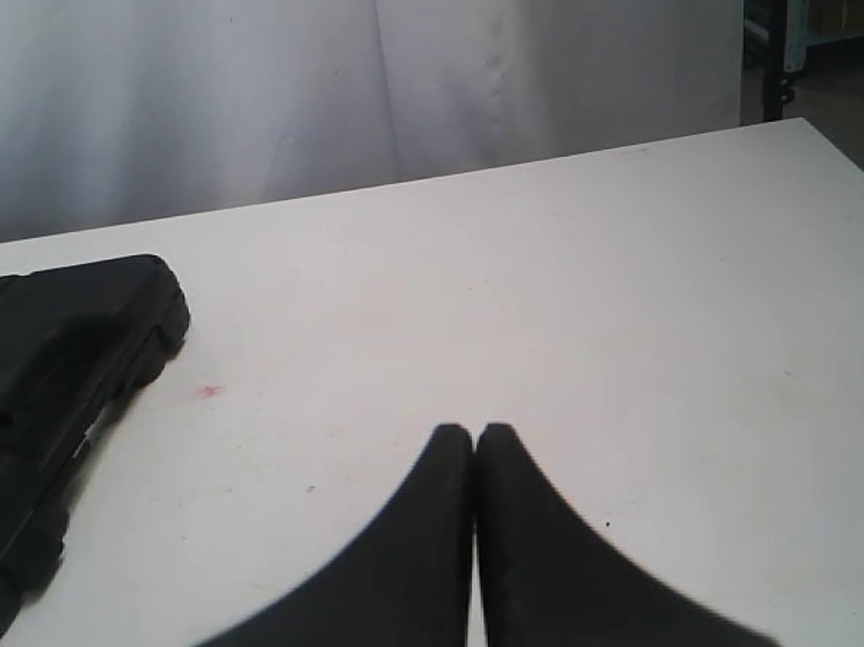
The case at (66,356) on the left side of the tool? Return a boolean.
True
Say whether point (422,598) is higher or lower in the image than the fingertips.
Lower
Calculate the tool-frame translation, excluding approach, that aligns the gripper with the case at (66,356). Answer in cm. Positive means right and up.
[-24.3, -10.4]
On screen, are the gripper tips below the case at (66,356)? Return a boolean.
True
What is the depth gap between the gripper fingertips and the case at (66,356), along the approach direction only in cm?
31.0
